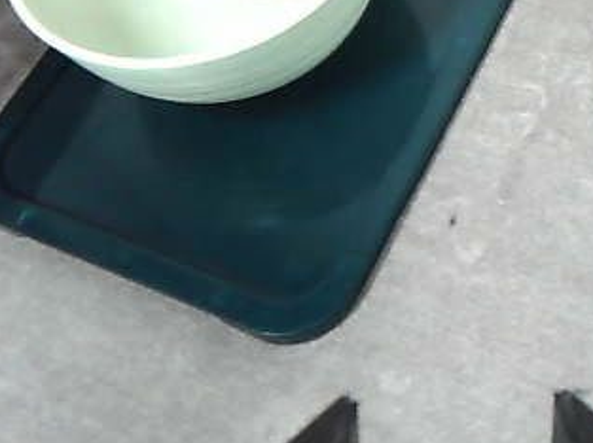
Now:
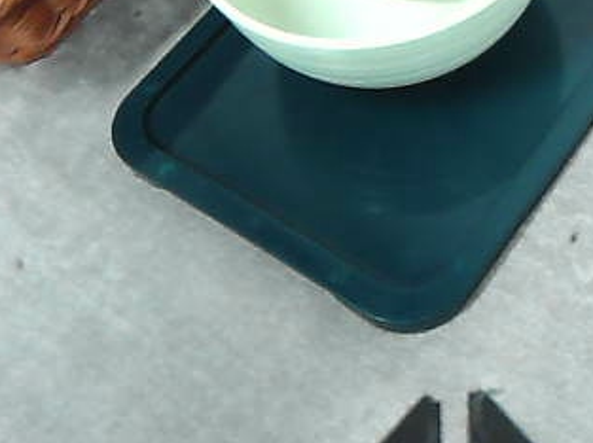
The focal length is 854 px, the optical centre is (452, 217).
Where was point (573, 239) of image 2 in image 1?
[452, 222]
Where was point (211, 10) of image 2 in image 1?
[48, 47]
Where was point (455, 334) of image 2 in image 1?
[347, 336]
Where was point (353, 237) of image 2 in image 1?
[231, 255]
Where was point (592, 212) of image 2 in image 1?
[467, 193]
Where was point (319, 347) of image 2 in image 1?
[211, 372]
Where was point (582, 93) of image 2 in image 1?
[441, 76]
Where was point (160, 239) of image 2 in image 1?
[30, 289]
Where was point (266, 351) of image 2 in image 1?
[156, 386]
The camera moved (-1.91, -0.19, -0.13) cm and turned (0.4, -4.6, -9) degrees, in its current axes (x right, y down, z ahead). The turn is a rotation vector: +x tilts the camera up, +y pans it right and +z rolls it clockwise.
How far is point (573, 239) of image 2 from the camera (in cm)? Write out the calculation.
Match in image 1: (452, 222)
Lens distortion: small
Without the rotation = (452, 222) rotated by (-0.4, 4.6, 9) degrees = (519, 233)
Parallax in x = 519 - 573 = -54 px
Pixels from centre = 519 - 452 = 67 px
Depth = (focal length * move right - pixels from centre * move ahead) / parallax = (854 * (-1.91) - 67 * (-0.13)) / (-54) = (-1631.14 - (-8.71)) / (-54) = -1622.43 / (-54) = 30.0 cm
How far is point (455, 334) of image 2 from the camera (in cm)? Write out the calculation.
Match in image 1: (347, 336)
Lens distortion: small
Without the rotation = (347, 336) rotated by (-0.4, 4.6, 9) degrees = (398, 329)
Parallax in x = 398 - 455 = -57 px
Pixels from centre = 398 - 452 = -54 px
Depth = (focal length * move right - pixels from centre * move ahead) / parallax = (854 * (-1.91) - (-54) * (-0.13)) / (-57) = (-1631.14 - 7.02) / (-57) = -1638.16 / (-57) = 28.7 cm
